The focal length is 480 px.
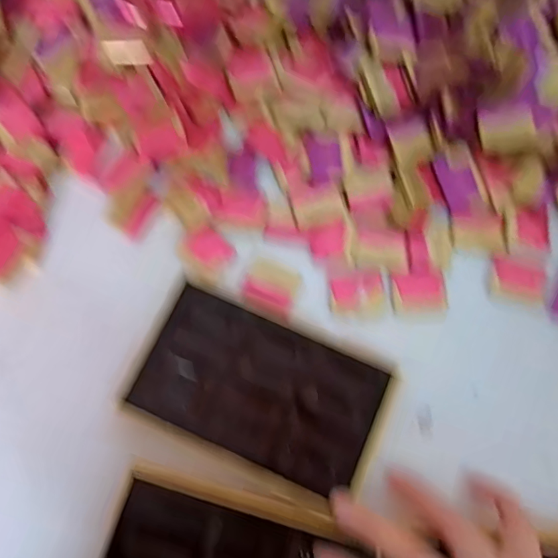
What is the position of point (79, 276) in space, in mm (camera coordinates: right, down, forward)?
(-153, -2, 367)

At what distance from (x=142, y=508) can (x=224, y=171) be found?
0.250 metres

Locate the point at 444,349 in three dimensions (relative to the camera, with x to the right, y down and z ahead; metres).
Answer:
(0.121, 0.052, 0.352)

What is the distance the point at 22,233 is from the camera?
1.217ft

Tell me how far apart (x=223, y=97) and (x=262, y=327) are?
0.198 m

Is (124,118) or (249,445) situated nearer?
(249,445)

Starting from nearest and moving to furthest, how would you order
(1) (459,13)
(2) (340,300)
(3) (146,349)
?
(3) (146,349), (2) (340,300), (1) (459,13)

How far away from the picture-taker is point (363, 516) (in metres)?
0.284

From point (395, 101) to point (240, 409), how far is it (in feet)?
0.856

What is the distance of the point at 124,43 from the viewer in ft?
1.328

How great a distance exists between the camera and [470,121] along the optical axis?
37.6cm

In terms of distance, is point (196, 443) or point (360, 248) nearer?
point (196, 443)

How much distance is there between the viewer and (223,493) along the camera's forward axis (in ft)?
0.978

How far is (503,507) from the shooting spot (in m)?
0.286

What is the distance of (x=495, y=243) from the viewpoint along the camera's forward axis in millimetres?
367

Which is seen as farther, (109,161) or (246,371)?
(109,161)

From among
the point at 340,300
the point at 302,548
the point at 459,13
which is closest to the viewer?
the point at 302,548

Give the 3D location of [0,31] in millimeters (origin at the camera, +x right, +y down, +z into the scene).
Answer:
(-231, -205, 400)

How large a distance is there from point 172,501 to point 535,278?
301mm

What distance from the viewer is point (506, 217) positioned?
0.371 metres

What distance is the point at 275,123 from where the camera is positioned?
1.292 feet

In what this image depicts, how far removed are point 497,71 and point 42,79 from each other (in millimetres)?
367

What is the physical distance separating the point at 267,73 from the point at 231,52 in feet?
0.119
